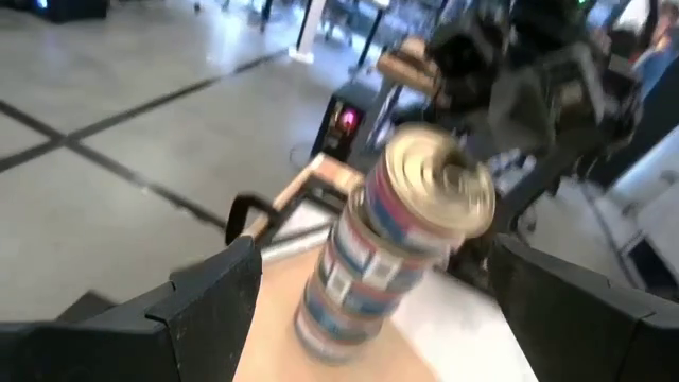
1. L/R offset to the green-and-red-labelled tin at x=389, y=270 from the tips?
2.2 centimetres to the right.
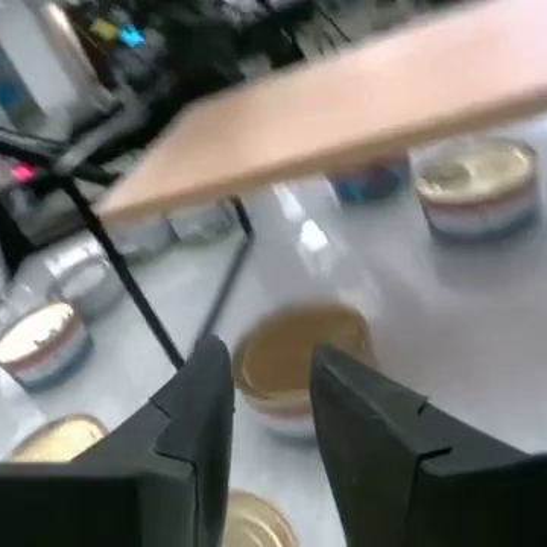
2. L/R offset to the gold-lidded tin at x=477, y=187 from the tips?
16.4 centimetres to the right.
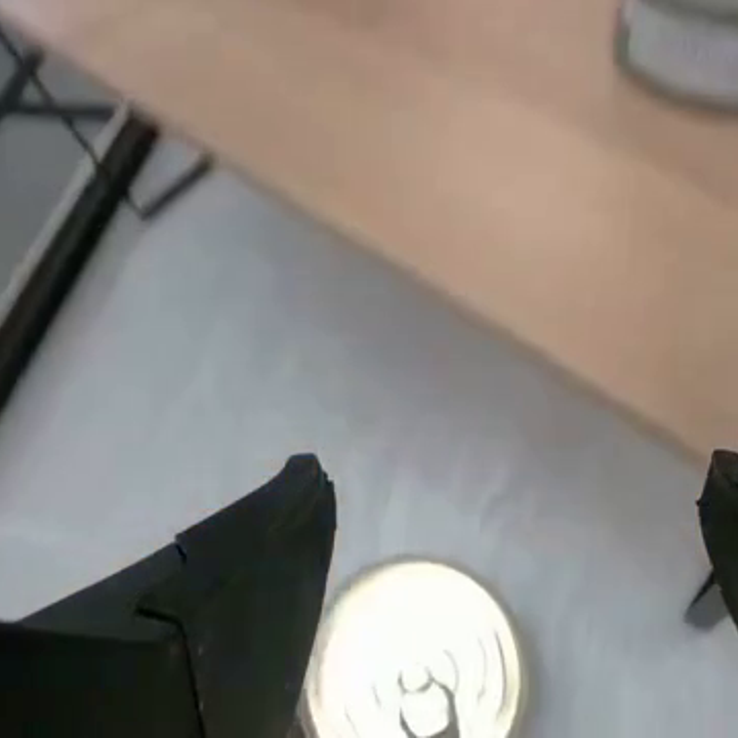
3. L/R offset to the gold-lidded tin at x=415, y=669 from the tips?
2.5 centimetres to the left.
